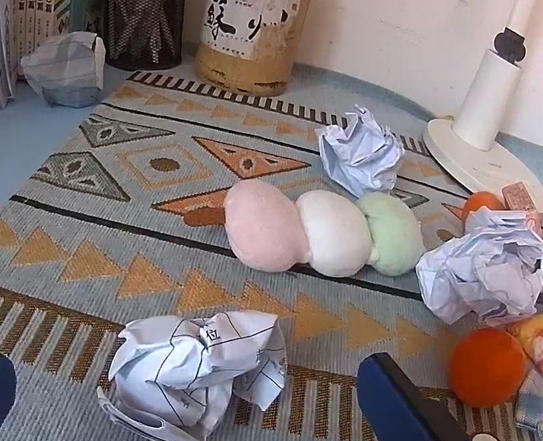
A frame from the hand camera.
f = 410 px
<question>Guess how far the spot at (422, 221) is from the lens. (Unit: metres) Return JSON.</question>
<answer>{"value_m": 0.280}</answer>
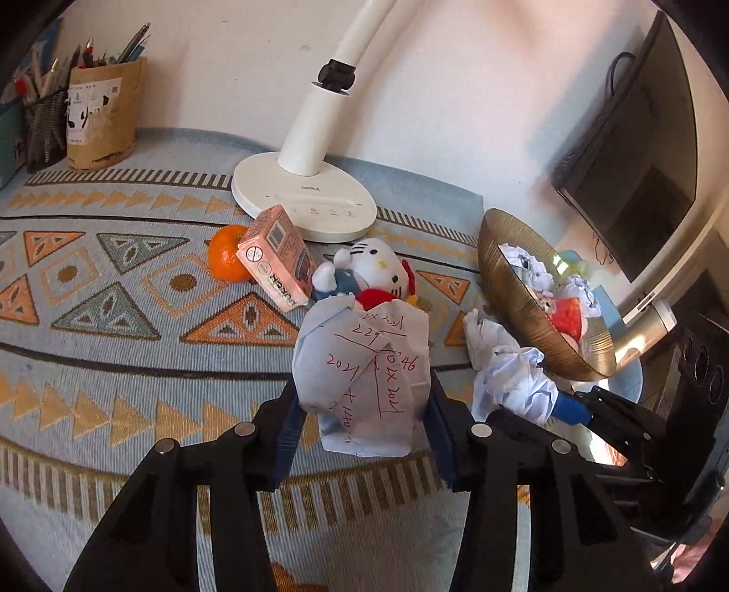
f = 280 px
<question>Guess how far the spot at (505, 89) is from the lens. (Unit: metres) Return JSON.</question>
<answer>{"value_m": 0.282}</answer>
